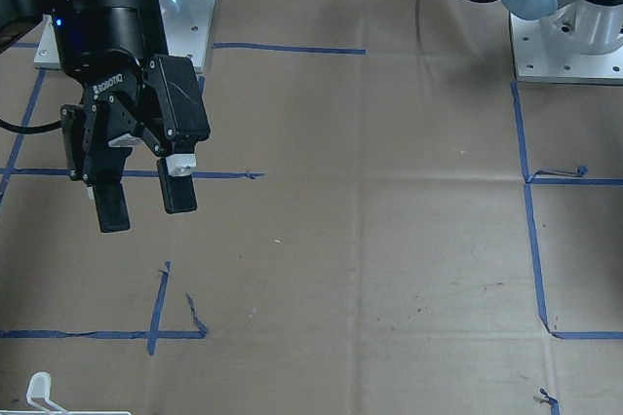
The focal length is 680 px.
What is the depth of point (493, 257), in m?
0.92
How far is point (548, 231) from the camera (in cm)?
94.2
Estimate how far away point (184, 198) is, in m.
0.47
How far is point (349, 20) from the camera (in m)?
1.12
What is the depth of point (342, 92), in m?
1.05
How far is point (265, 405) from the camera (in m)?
0.80
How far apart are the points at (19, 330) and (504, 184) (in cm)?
66.2
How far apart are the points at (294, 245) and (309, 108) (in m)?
0.24
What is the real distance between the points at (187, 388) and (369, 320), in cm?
23.2
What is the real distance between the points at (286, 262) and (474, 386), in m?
0.29
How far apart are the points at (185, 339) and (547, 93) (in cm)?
64.9
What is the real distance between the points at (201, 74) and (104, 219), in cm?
58.4
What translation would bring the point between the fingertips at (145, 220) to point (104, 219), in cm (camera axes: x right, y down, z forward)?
-4.0, -0.1, 2.1
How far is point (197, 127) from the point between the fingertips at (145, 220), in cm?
8.9
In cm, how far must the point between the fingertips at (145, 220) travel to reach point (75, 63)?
11.9
